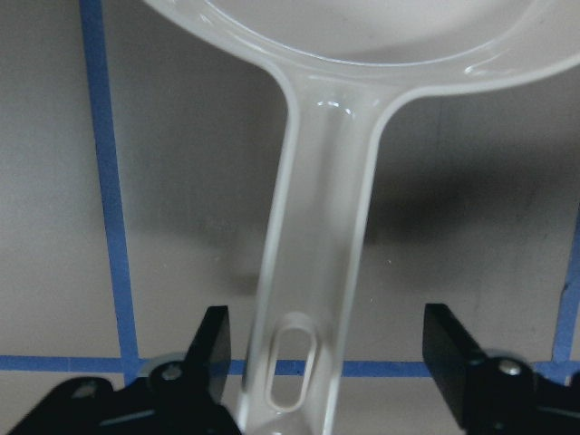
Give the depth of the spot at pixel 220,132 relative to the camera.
I'd say 0.201 m.

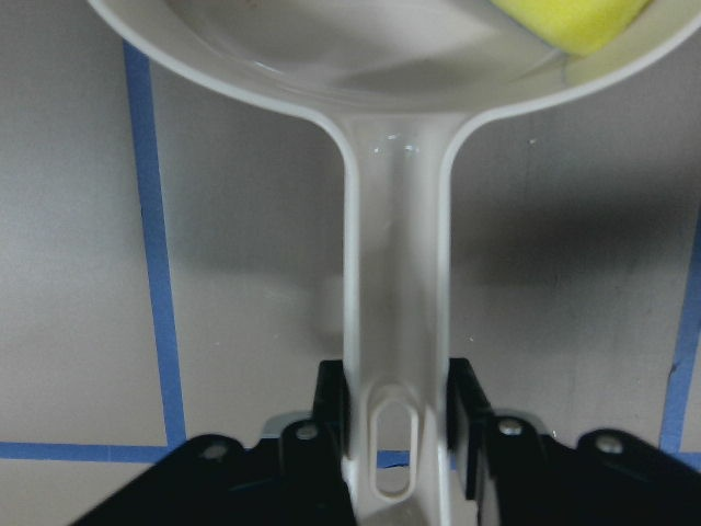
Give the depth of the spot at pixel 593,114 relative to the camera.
I'd say 0.206 m.

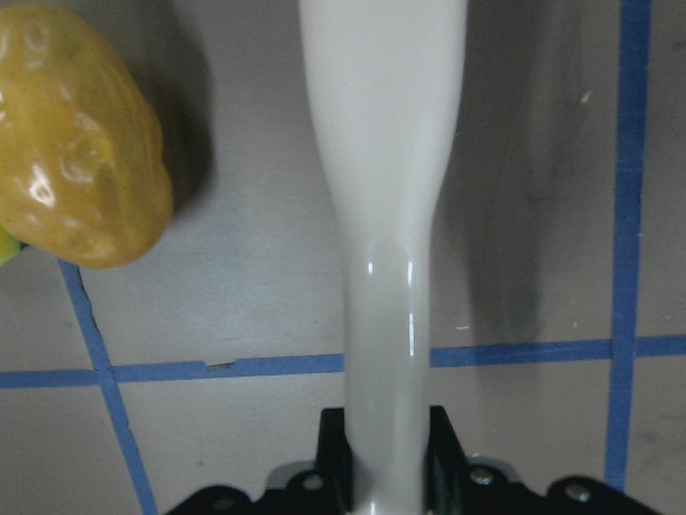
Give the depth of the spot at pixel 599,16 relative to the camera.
I'd say 0.172 m.

